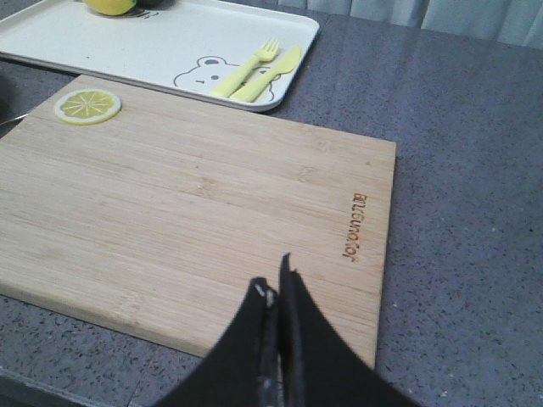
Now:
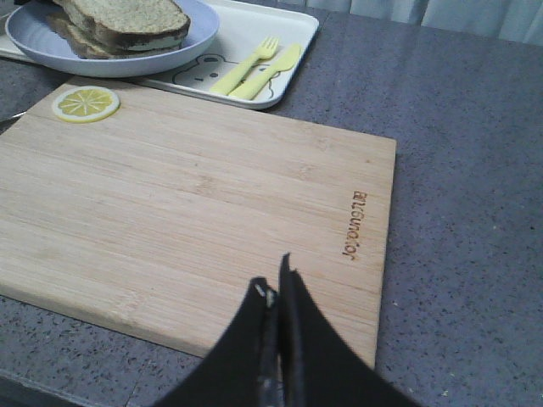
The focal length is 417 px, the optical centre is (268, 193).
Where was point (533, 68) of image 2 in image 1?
[532, 71]
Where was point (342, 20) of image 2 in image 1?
[342, 23]
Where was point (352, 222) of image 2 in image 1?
[352, 224]
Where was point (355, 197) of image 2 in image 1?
[355, 199]
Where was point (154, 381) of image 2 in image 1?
[156, 381]
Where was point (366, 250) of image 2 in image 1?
[366, 252]
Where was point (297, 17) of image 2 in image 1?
[297, 19]
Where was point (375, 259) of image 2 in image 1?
[375, 261]
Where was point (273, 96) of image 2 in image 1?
[274, 98]
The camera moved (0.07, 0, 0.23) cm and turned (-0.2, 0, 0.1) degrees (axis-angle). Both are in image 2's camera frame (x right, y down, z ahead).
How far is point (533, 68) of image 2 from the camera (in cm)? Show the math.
Same point in image 1: (532, 71)
Lens distortion: small
Without the rotation = (532, 71) rotated by (0.2, 0, -0.1) degrees = (532, 69)
Disparity in x = 532 - 533 = -1 px, too small to triangulate
Depth by eye ≈ 57.4 cm
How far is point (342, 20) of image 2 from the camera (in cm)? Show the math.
Same point in image 1: (342, 23)
Lens distortion: small
Without the rotation = (342, 23) rotated by (0.2, 0, -0.1) degrees = (342, 21)
Disparity in y = 21 - 20 = 1 px, too small to triangulate
Depth by eye ≈ 65.2 cm
